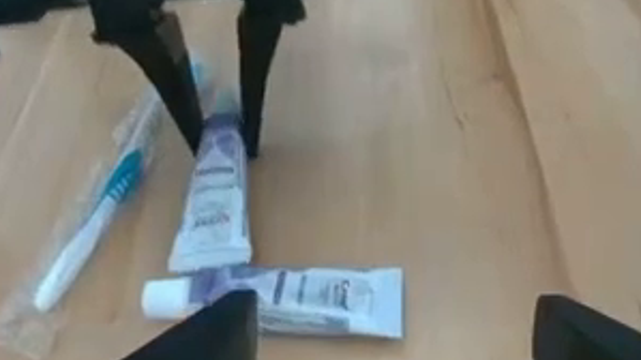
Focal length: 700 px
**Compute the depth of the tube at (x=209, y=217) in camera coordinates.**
Roughly 11.6 inches.

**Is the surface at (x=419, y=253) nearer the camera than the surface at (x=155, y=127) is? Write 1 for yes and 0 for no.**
1

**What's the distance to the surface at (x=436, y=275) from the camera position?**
Roughly 10.8 inches.

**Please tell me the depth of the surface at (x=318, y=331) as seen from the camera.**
Roughly 10.3 inches.

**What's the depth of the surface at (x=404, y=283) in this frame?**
Roughly 10.8 inches.

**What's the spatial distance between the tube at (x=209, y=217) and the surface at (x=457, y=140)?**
Roughly 4.7 inches.

